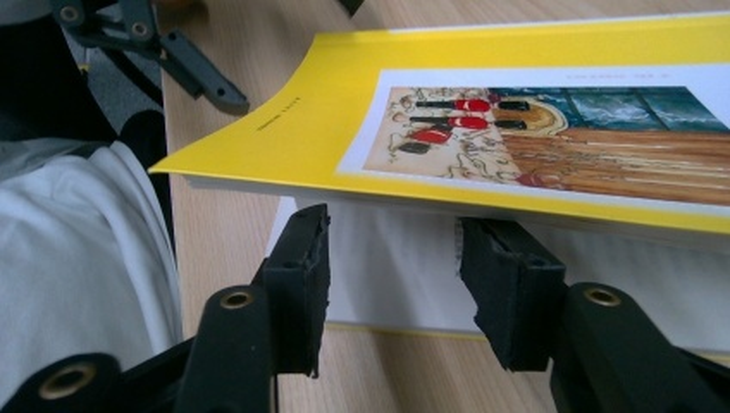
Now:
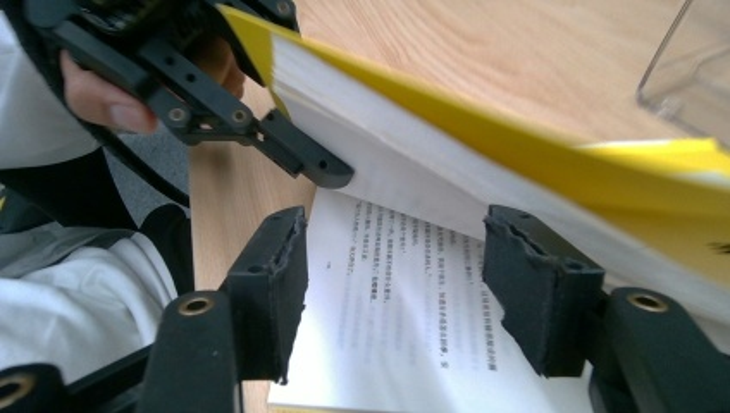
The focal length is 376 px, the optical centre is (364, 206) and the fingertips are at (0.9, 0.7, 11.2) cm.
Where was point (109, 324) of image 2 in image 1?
[80, 230]
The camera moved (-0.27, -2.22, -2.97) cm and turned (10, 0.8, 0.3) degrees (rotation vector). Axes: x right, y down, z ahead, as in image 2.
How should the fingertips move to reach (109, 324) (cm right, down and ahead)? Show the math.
Same point in image 1: (80, 230)
Lens distortion: small
Without the rotation = (80, 230) rotated by (-10, -0.8, -0.3) degrees = (64, 300)
Disparity in x = 64 − 109 = -45 px
Pixels from centre = 64 − 364 = -300 px
Depth = (focal length × move right − pixels from centre × move ahead) ÷ disparity = (376 × (-0.27) − (-300) × (-2.97)) ÷ (-45) = (-101.52 − 891) ÷ (-45) = -992.52 ÷ (-45) = 22.1 cm
Right of the camera ≈ -15.2 cm
Down from the camera ≈ 7.0 cm
From the fingertips = (right, down, depth) − fingertips = (-15.2, 7.0, 22.1) − (0.9, 0.7, 11.2) = (-16.1, 6.3, 10.9) cm
Between the fingers? no
